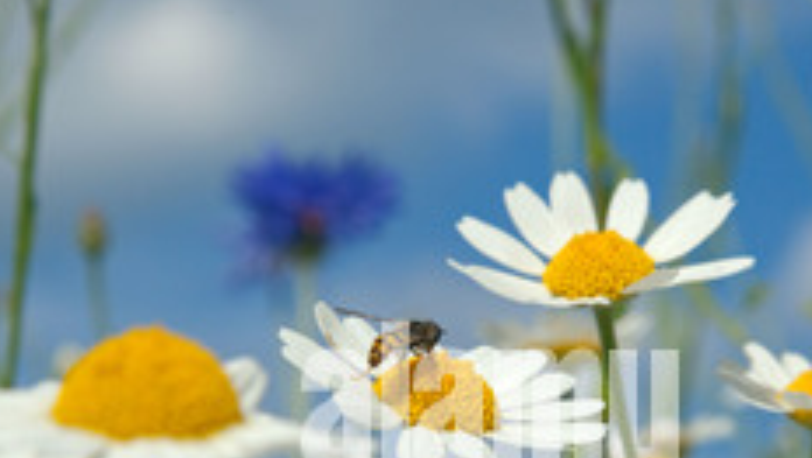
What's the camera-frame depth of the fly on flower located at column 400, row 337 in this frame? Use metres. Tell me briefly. 0.217 m from the camera.
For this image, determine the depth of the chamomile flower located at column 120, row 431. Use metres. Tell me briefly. Approximately 0.174 m.
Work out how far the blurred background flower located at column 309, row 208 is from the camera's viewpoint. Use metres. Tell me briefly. Looks like 0.506 m.
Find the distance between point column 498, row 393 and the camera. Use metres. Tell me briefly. The camera is 0.211 m from point column 498, row 393.
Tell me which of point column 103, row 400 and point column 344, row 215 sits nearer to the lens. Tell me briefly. Point column 103, row 400, it seems.
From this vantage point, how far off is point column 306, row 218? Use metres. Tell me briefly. About 0.505 m from the camera.
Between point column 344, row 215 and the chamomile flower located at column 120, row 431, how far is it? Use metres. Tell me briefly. It comes to 0.337 m.
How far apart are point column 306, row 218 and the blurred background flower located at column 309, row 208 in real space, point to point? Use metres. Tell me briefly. About 0.003 m, straight-line.
